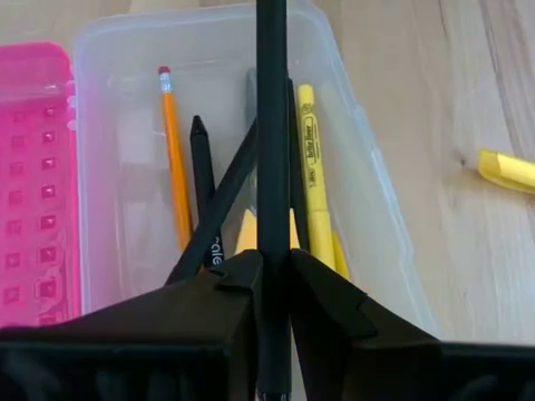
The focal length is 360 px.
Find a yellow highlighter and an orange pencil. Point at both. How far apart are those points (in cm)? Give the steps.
Yellow highlighter: pixel (526, 177), depth ≈ 18.3 cm
Orange pencil: pixel (180, 188), depth ≈ 18.6 cm
Gap across the image ≈ 17.8 cm
Depth gap = 18.6 − 18.3 = 0.3 cm
Total distance = √(gap across the image² + depth gap²) = √(17.8² + 0.3²) = 17.8 cm
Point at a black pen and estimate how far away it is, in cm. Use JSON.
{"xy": [204, 179], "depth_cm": 18.1}
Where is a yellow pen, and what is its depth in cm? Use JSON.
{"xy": [310, 146], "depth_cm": 18.8}
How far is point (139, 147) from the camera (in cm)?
19.9
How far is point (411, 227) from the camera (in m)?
0.185
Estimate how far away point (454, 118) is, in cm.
21.0
